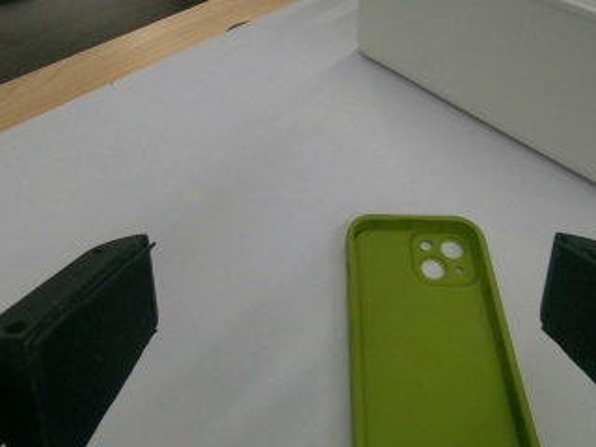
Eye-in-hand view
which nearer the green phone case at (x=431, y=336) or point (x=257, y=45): green phone case at (x=431, y=336)
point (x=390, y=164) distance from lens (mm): 266
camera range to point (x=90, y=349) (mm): 69
